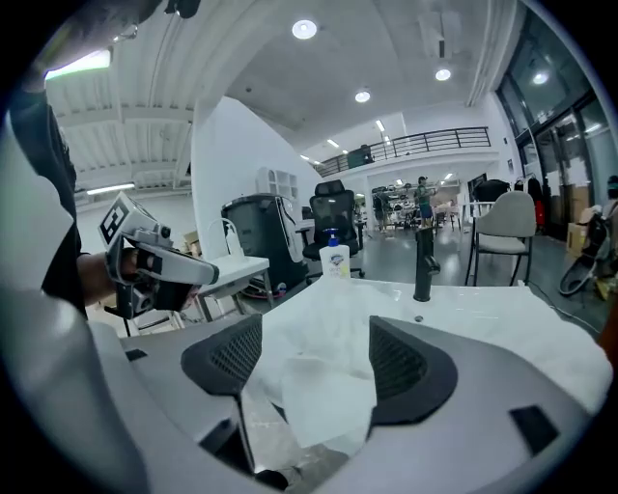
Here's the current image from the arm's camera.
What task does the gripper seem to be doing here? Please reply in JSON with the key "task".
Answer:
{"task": "handling a white sheet of cloth or paper"}
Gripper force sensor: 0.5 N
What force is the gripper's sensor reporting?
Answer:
0.5 N
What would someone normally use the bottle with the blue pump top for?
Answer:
Dispensing liquid, such as soap
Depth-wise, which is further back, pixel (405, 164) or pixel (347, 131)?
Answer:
pixel (347, 131)
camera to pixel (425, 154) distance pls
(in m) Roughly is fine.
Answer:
4.1 metres
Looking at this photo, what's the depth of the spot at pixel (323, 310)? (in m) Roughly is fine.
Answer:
0.4 metres
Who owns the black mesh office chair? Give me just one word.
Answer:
Unknown
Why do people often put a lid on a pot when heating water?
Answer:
A lid traps heat and steam, so the water boils faster.
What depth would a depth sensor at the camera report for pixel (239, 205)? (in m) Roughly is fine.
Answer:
1.3 metres
